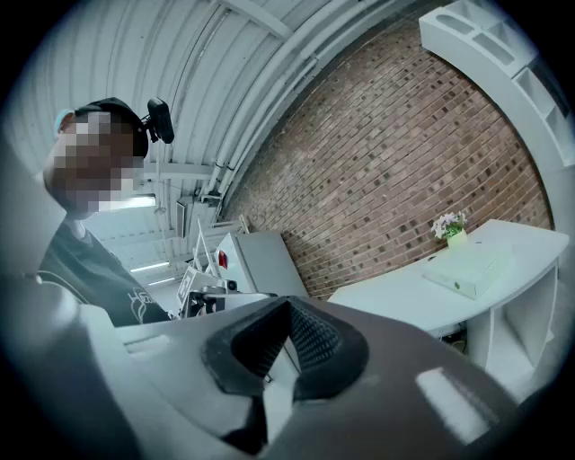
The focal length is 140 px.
range to the point at [163, 239] (centimetres): 251
nearer the camera, the point at [272, 237] or the point at [250, 192]: point at [272, 237]
depth margin the point at [250, 223] over the point at [350, 257] (centimetres): 90
proximity winner the point at [374, 243] vs the point at [197, 230]: point at [374, 243]
3D dist the point at [250, 223] to the point at [374, 243] (centimetres): 157
true distance the point at [250, 192] to the point at [197, 230] (centimetres): 175
